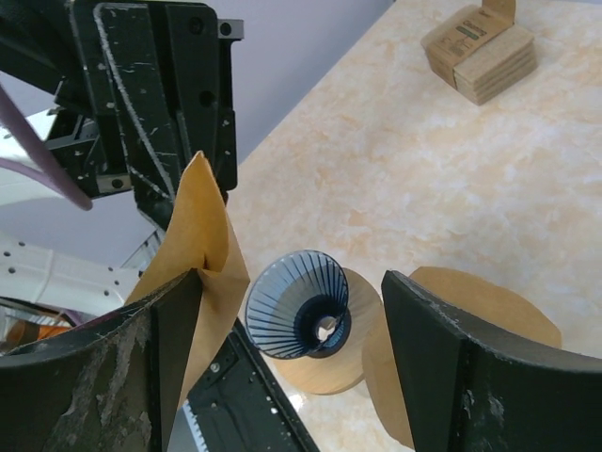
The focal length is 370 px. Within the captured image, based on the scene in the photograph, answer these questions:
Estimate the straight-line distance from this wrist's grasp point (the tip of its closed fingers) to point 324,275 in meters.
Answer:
0.183

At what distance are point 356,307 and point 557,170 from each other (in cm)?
31.8

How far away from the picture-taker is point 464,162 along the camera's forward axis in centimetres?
51.5

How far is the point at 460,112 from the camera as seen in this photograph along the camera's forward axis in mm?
559

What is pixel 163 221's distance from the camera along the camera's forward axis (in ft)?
0.619

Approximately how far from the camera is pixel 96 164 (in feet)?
0.886

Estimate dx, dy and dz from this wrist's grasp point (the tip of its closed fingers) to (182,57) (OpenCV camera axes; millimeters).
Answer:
(-50, -98, 17)

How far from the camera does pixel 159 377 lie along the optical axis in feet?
0.333

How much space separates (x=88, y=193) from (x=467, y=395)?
302 mm

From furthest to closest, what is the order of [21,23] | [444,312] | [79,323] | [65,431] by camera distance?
1. [79,323]
2. [21,23]
3. [444,312]
4. [65,431]

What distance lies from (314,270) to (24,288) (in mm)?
328

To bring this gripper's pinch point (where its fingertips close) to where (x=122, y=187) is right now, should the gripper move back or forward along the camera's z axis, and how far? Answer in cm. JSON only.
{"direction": "forward", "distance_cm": 6.0}

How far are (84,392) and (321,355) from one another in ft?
0.918

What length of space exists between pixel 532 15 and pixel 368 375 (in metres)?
0.645

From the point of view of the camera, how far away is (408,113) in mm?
612

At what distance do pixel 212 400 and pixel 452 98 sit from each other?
1.934 feet

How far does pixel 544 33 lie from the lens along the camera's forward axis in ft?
1.799

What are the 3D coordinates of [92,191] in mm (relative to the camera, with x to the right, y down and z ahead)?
(-164, -29, 289)

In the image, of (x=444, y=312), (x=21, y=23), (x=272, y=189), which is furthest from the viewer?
(x=272, y=189)

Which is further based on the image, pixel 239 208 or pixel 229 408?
pixel 239 208

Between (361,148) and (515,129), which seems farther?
(361,148)

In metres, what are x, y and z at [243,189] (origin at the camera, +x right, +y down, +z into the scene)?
(-0.116, -0.079, 0.743)

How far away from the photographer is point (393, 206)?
0.541 m

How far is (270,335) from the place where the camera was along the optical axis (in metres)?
0.315

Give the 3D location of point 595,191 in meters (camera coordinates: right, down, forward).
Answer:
(0.334, -0.042, 0.412)

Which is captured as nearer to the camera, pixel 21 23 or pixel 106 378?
pixel 106 378

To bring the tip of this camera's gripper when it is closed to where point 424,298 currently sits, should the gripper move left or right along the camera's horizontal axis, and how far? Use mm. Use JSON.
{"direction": "right", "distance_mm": 41}
